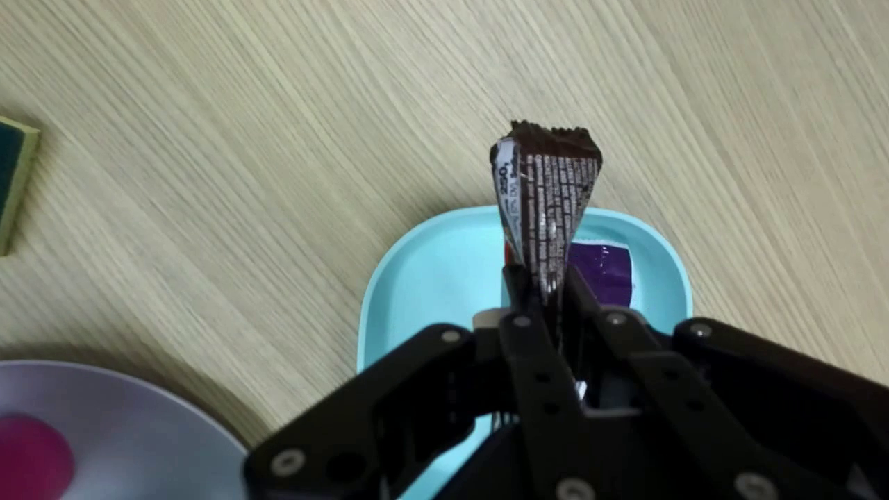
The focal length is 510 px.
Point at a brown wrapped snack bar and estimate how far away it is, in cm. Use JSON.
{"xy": [548, 180], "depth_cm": 15.1}
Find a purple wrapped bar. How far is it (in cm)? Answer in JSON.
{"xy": [605, 271], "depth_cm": 29.1}
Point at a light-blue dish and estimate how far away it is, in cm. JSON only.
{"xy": [430, 278], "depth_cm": 29.0}
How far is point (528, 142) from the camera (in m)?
0.15
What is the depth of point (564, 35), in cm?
27.5
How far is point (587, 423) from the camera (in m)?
0.09
